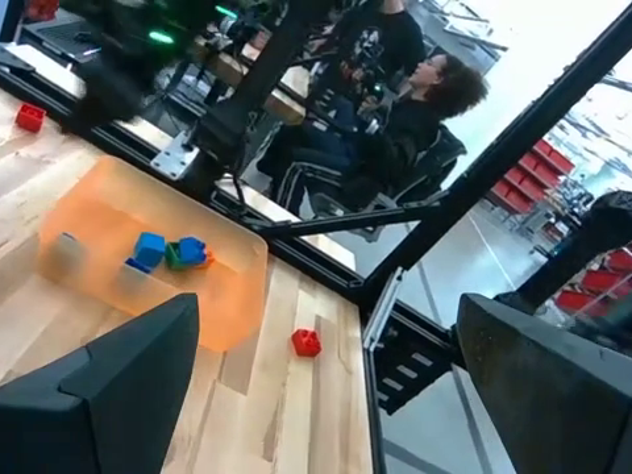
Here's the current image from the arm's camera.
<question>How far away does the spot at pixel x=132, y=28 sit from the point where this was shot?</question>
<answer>0.36 m</answer>
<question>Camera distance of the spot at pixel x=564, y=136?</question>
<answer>5.07 m</answer>
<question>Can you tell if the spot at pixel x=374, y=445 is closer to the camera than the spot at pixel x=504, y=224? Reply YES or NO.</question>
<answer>YES</answer>
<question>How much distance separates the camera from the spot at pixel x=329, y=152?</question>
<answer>2.24 m</answer>
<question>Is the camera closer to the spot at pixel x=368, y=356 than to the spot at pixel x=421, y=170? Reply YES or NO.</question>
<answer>YES</answer>
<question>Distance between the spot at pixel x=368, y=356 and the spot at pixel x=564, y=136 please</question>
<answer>5.36 m</answer>
